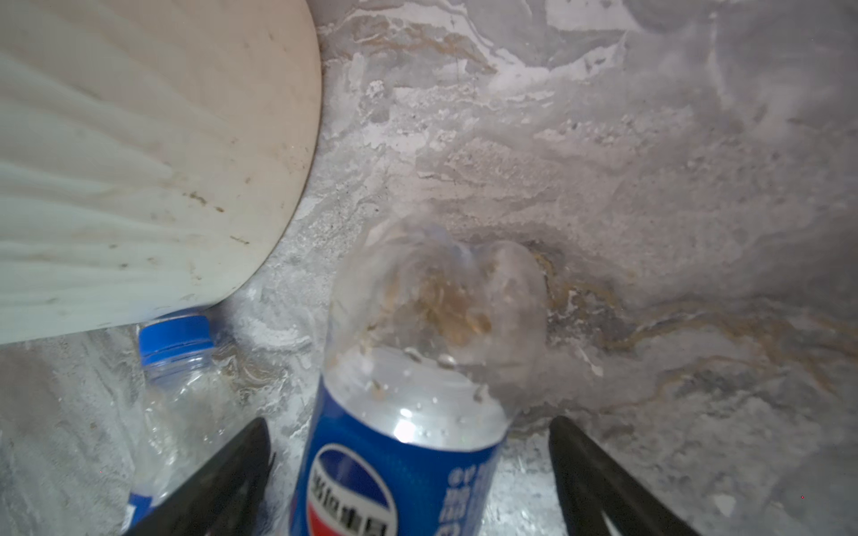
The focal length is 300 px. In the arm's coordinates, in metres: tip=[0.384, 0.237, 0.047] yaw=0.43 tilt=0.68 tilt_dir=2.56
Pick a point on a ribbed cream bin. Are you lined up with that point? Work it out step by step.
Ribbed cream bin: pixel (159, 99)
Where the gripper would land if it went straight down: (404, 434)
Error right in the picture ≈ -0.058 m
Error up in the picture ≈ 0.094 m
Picture right, in the arm's axes = (cos(yaw), sin(yaw)) = (cos(0.43), sin(0.43)) = (0.909, 0.417)
Picture up, in the arm's axes = (-sin(yaw), cos(yaw)) = (-0.417, 0.909)
Move = error right × picture right + error up × picture up = -0.058 × (0.909, 0.417) + 0.094 × (-0.417, 0.909) = (-0.092, 0.061) m
Target = tip + move = (0.384, 0.237) + (-0.092, 0.061) = (0.292, 0.298) m
Length of the move = √((-0.092)² + 0.061²) = 0.110 m
Lined up (within 0.02 m)? 0.110 ≥ 0.02, so no
